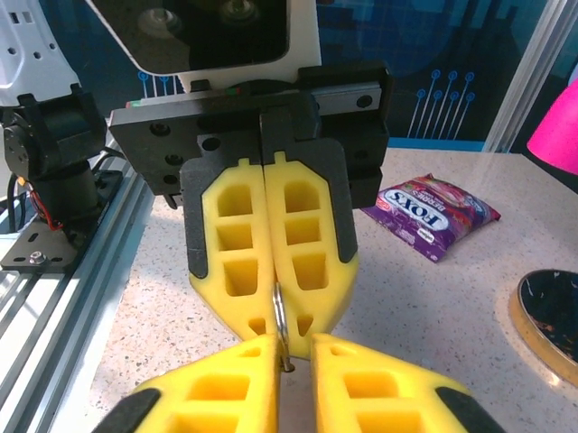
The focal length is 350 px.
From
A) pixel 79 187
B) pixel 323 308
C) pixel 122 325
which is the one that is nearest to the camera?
pixel 323 308

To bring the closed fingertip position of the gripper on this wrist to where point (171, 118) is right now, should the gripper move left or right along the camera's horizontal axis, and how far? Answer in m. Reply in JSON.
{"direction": "left", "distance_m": 0.042}

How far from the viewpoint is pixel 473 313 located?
14.57 inches

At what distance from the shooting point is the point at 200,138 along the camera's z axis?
12.5cm

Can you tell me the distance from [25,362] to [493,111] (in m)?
0.882

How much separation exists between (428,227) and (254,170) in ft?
1.261

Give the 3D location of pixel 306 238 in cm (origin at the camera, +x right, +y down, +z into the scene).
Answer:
(0.5, 0.6, 11.4)

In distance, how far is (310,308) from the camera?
10.3 cm

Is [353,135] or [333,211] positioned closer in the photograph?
[333,211]

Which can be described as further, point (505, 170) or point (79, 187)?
point (505, 170)

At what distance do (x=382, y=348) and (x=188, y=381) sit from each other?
29.1 centimetres

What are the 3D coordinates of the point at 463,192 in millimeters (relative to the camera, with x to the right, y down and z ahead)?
(254, -40, 515)

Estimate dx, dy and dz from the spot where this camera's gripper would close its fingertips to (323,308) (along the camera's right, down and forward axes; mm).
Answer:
(8, -9, 10)

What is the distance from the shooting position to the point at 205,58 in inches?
3.94

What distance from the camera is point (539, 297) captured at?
1.207 feet

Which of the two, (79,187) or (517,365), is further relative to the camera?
(79,187)

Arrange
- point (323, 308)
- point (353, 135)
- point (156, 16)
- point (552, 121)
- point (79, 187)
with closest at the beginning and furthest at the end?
1. point (156, 16)
2. point (323, 308)
3. point (353, 135)
4. point (552, 121)
5. point (79, 187)

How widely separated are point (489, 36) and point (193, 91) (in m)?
0.738

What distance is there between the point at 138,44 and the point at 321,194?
0.214 feet

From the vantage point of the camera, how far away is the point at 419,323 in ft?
1.155

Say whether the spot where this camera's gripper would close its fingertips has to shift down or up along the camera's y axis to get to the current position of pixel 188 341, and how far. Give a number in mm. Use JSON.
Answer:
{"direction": "down", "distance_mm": 73}

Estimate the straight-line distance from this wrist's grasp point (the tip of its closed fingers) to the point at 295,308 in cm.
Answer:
1.3

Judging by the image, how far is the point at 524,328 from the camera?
346 mm

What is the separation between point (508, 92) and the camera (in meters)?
0.730

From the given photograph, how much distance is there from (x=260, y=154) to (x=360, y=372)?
0.076 m

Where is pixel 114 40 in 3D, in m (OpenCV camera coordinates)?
(-0.308, -0.315, 0.612)

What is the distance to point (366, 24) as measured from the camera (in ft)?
2.063
